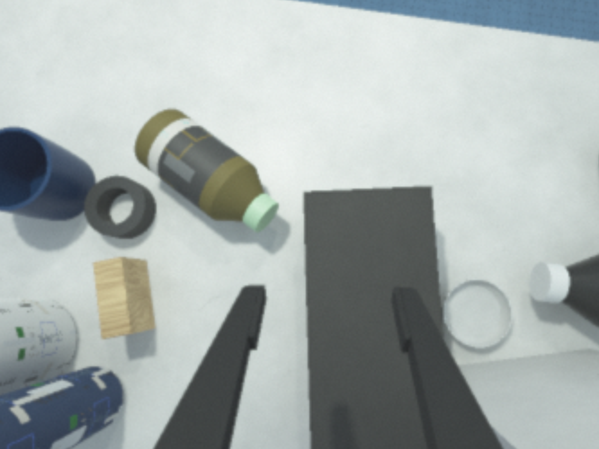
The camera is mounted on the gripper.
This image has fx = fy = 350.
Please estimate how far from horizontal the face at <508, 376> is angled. approximately 90°
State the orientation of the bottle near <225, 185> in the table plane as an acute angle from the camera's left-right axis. approximately 38°
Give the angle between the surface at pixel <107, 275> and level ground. approximately 0°
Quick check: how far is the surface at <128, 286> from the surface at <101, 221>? approximately 7 cm
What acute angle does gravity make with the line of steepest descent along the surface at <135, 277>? approximately 0°
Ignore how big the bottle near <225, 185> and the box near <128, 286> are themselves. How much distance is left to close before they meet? approximately 7 cm
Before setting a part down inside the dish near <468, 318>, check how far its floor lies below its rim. approximately 1 cm
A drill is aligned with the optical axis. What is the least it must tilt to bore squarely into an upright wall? approximately 78°
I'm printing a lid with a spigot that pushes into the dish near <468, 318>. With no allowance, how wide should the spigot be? approximately 5 cm
